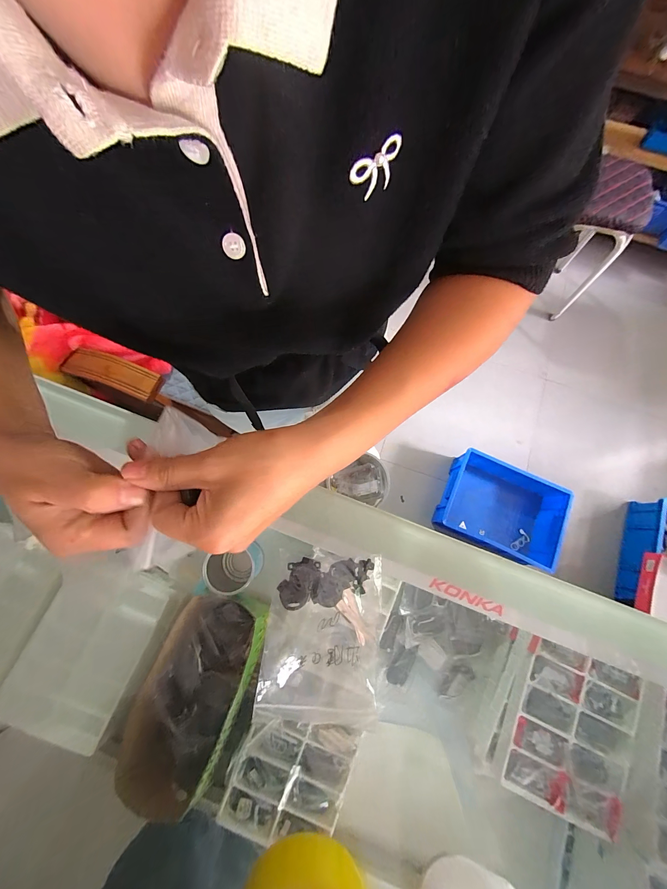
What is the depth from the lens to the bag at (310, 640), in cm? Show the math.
Edge pixels: (318, 550), (318, 724)
True size across the view ≈ 17.7 cm
Size in pixels = 724 - 550 = 174 px
Focal length ≈ 310 px
Depth = focal length · true size / size in pixels = 310 · 17.7 / 174 = 31.5 cm
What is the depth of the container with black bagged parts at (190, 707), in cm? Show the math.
Edge pixels: (242, 600), (135, 815)
True size across the view ≈ 39.3 cm
Size in pixels = √((242 - 135)² + (815 - 600)²) = 240 px
Depth = focal length · true size / size in pixels = 310 · 39.3 / 240 = 50.8 cm
